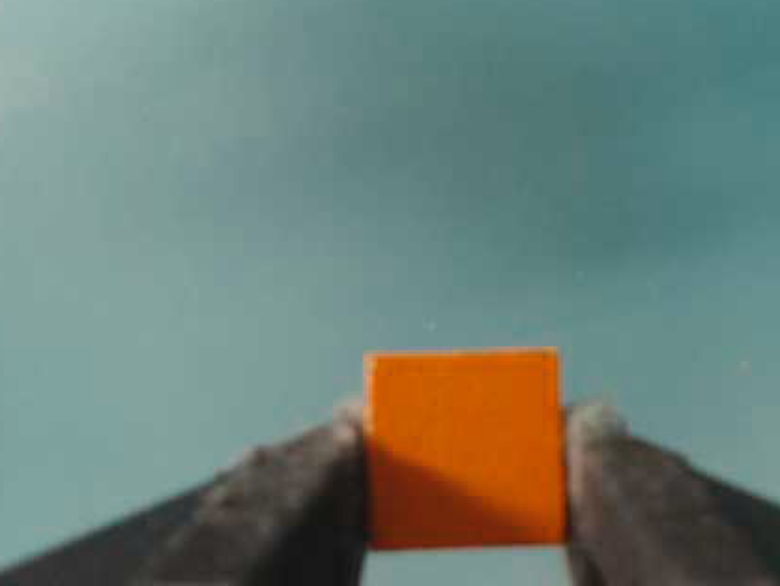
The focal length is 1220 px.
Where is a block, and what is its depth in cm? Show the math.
Pixel: (466, 450)
Edges: (462, 353), (468, 548)
Apparent span = sqrt((468 - 462)**2 + (548 - 353)**2) = 195 px
Actual span ~ 2.3 cm
Distance from the camera = focal length * actual span / apparent span = 1220 * 2.3 / 195 = 14.4 cm
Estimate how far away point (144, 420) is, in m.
0.33
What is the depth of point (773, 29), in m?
0.31
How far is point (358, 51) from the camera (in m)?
0.32
